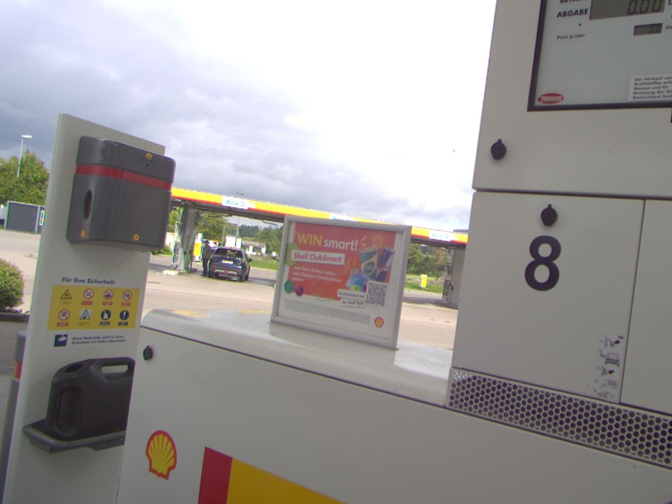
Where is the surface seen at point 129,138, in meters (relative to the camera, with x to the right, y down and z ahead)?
(-0.82, -0.44, 2.28)

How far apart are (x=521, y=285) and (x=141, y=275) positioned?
85.0 feet

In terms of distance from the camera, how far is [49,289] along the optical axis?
576 inches

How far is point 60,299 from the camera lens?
1326cm

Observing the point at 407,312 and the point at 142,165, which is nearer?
the point at 142,165

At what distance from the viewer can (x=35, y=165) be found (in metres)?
53.3

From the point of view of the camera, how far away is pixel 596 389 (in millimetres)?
8953

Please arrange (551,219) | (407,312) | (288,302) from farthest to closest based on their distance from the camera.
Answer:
(551,219), (407,312), (288,302)

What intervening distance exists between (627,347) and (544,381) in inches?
478

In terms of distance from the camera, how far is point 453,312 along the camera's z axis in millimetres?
24114

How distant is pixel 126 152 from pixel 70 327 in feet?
24.6

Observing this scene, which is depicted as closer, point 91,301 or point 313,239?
point 313,239

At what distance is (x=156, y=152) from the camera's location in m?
2.36

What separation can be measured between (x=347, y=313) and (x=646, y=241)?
15.1 meters

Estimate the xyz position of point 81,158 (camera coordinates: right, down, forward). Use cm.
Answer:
(-80, -29, 182)

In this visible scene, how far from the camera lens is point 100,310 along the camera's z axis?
12264mm

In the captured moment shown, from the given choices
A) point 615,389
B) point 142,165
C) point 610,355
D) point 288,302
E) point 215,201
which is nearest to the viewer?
point 142,165

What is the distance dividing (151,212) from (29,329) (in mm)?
7247

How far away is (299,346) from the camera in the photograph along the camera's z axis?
9.18m

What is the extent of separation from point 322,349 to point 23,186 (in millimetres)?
48841

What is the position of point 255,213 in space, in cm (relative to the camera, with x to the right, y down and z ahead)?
(-420, -196, 2902)

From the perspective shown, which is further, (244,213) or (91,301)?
(244,213)

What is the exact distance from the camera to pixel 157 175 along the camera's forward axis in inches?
76.0
